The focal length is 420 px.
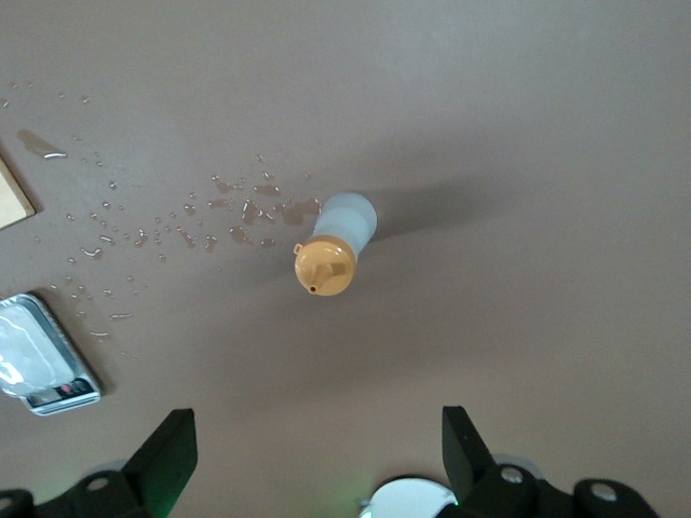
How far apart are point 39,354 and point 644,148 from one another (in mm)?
843

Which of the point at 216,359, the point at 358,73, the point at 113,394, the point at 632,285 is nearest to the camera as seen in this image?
the point at 358,73

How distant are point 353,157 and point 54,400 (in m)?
0.633

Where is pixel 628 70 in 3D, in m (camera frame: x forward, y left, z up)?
(0.417, -0.283, 0.192)

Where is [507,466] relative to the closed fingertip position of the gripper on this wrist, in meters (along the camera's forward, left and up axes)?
(-0.055, -0.053, 0.006)

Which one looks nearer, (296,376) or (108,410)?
(296,376)

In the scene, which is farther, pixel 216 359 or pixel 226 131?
pixel 216 359

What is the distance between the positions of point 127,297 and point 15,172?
22.0cm

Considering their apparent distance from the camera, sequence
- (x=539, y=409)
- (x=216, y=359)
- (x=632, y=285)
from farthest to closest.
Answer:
1. (x=216, y=359)
2. (x=539, y=409)
3. (x=632, y=285)

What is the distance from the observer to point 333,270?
37.1 centimetres

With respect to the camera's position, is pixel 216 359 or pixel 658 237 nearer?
pixel 658 237

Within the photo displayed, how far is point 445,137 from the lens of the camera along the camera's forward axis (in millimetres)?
467

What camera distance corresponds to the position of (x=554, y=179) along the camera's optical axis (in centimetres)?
46.6

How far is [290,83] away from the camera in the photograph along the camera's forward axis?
46.8 centimetres

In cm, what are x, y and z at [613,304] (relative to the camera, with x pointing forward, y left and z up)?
(51.1, -32.8, -5.5)

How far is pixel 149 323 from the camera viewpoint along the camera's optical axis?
0.624 metres

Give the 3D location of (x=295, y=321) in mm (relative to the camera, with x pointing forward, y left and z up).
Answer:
(586, 74, -85)

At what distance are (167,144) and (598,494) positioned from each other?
21.37 inches

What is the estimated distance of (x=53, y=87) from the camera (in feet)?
1.668

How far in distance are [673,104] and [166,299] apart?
2.158 feet

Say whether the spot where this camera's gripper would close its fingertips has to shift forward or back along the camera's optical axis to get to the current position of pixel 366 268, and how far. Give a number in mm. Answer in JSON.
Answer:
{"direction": "forward", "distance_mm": 377}

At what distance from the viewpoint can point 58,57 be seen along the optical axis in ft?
1.616

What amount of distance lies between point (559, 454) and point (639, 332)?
22.1 cm

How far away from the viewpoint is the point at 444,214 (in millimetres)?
499

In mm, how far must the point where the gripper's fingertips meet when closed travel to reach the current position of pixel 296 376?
477

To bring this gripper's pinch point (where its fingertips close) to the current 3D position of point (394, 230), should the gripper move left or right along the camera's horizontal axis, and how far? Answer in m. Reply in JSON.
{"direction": "right", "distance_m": 0.068}

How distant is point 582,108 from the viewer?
0.436m
